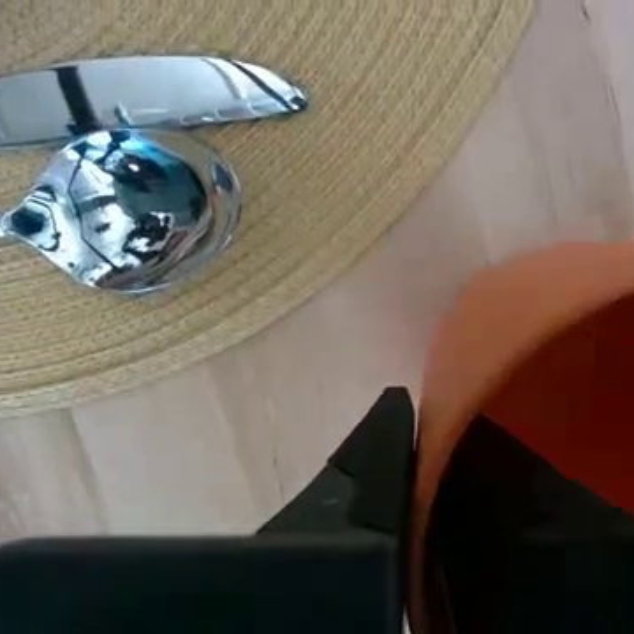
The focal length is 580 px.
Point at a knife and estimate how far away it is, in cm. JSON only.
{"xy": [182, 90], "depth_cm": 14.7}
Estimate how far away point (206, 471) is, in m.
0.172
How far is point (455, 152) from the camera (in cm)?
15.5
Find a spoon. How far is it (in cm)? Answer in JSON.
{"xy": [127, 212], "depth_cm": 14.9}
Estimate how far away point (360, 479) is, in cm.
6.9
